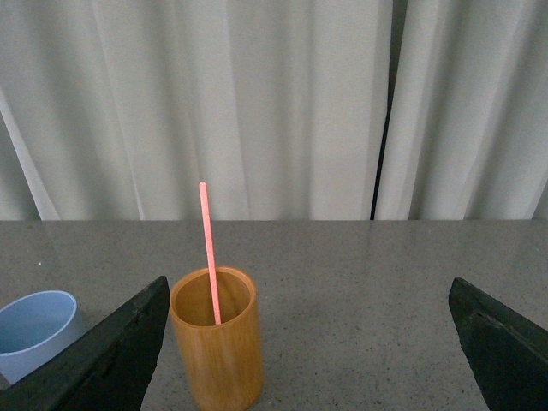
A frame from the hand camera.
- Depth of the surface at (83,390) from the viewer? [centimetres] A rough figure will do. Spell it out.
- six centimetres
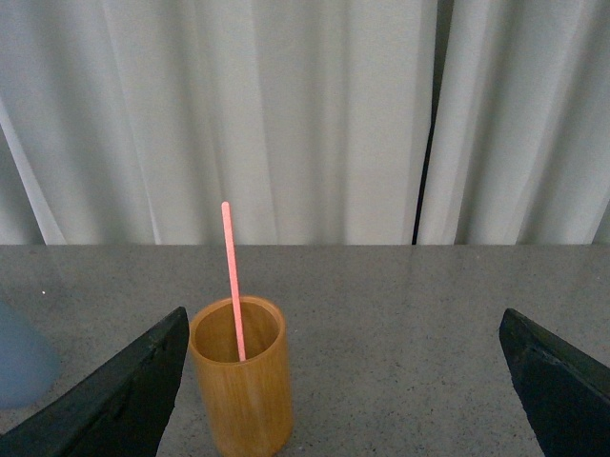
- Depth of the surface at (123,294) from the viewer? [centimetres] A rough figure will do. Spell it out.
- fifty-five centimetres
